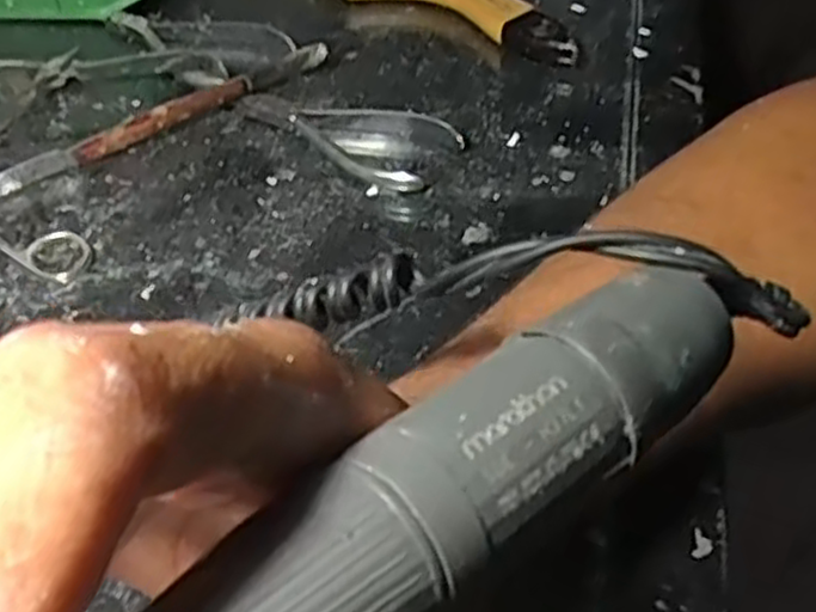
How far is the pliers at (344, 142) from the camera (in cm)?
41.1
